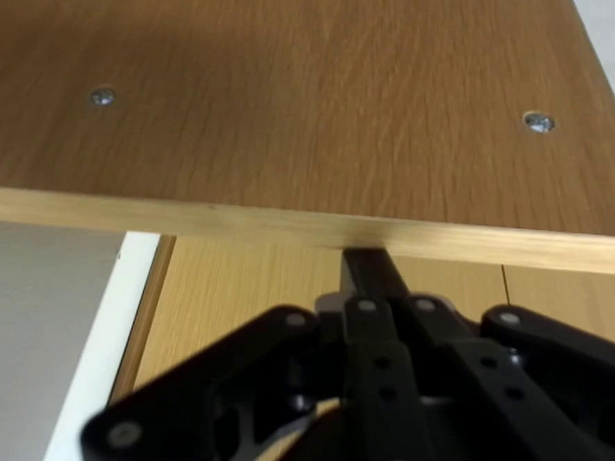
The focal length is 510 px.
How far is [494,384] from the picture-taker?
0.094 metres

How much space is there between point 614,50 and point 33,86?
110.3 cm

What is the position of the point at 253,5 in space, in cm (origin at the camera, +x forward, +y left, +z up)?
(20.3, 2.2, 9.0)

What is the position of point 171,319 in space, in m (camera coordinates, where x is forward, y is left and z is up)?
(0.622, 0.168, -0.110)

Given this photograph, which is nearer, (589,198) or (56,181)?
(56,181)

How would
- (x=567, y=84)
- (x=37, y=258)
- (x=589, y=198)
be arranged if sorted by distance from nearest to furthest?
(x=589, y=198) → (x=567, y=84) → (x=37, y=258)

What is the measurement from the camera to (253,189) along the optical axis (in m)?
0.155

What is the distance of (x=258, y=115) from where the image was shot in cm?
17.2

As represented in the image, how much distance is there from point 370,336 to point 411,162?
75mm

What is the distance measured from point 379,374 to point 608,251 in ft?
0.358

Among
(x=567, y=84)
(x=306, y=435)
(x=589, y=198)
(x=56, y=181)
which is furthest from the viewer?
(x=567, y=84)

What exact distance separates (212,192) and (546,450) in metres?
0.108

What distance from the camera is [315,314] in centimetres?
12.6

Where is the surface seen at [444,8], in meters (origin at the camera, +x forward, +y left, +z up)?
(0.217, -0.056, 0.092)

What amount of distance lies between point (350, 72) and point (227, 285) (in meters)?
0.524

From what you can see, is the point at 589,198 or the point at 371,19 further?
the point at 371,19

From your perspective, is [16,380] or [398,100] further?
[16,380]

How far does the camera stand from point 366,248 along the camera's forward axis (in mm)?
167

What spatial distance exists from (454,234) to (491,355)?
0.210 feet

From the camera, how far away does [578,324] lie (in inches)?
32.91

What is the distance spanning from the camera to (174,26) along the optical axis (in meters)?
0.192

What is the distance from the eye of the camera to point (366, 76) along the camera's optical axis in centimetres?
18.9

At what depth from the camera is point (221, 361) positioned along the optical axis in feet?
0.341
